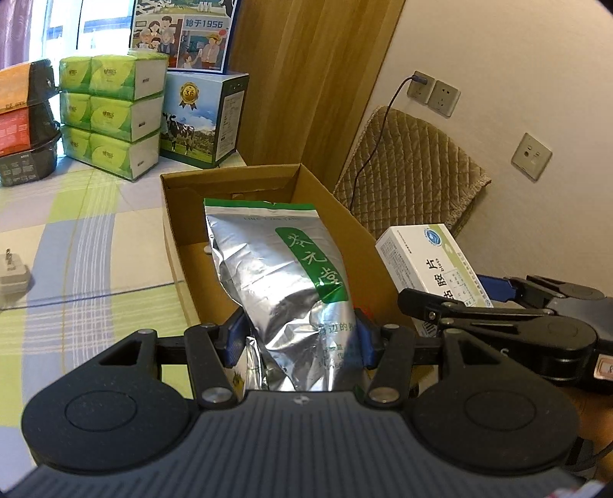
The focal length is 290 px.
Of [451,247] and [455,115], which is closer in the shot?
[451,247]

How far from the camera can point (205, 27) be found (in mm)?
421

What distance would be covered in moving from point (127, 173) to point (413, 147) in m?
0.707

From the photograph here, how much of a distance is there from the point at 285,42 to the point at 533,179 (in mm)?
701

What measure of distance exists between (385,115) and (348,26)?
29.8 centimetres

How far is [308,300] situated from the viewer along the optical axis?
129mm

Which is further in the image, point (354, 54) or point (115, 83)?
point (354, 54)

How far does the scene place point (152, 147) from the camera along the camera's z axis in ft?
1.683

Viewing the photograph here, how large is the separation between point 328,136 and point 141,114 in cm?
63.0

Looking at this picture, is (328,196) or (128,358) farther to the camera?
(328,196)

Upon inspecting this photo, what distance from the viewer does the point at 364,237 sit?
0.342 meters

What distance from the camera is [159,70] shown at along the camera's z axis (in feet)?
1.358

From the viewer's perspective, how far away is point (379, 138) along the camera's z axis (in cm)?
79.5

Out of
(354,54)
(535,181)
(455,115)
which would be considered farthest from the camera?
(354,54)

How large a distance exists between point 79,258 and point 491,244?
87.5cm

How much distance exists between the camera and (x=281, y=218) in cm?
16.4

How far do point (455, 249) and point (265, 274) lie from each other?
173 millimetres

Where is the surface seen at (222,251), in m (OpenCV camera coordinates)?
(-0.041, 0.004, 0.145)

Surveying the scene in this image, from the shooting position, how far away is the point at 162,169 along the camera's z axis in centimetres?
55.4

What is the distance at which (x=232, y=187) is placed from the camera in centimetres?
38.8

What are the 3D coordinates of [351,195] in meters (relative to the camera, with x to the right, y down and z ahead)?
(0.163, -0.157, 0.917)

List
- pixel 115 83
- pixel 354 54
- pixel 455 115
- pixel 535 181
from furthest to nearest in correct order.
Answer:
pixel 354 54, pixel 455 115, pixel 535 181, pixel 115 83

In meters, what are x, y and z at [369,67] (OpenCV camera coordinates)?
(0.222, -0.568, 0.778)
